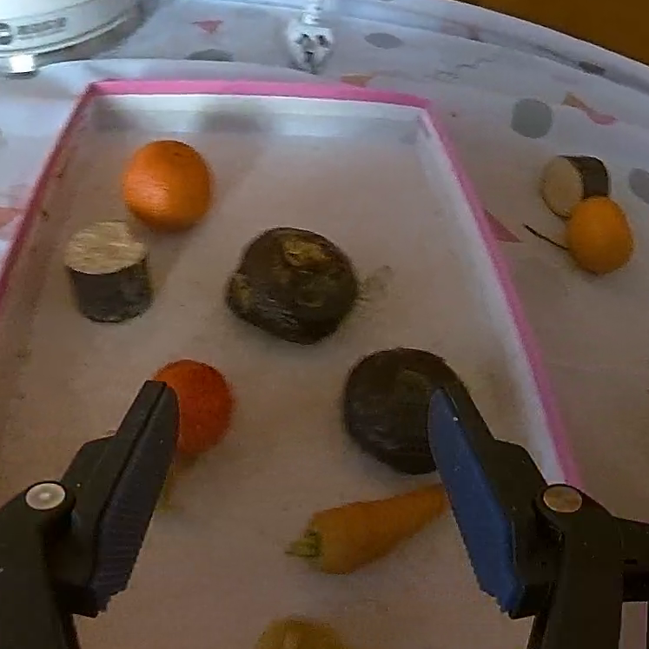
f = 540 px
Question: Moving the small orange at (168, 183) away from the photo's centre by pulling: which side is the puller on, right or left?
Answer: left

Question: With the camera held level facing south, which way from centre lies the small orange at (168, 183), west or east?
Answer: east

